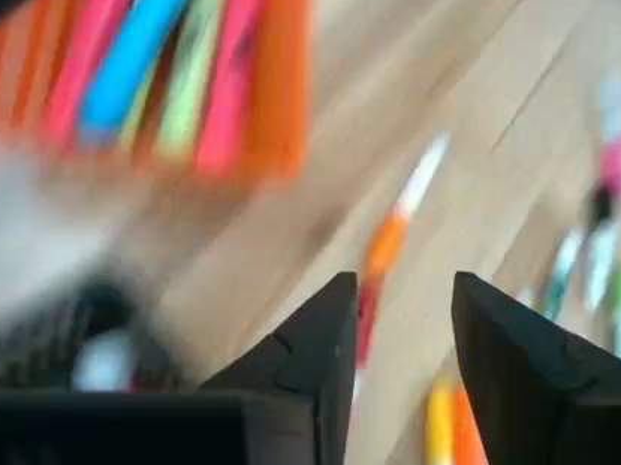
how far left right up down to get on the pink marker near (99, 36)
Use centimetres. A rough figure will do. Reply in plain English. 13 centimetres left and 6 centimetres up to line up with the pink marker near (99, 36).
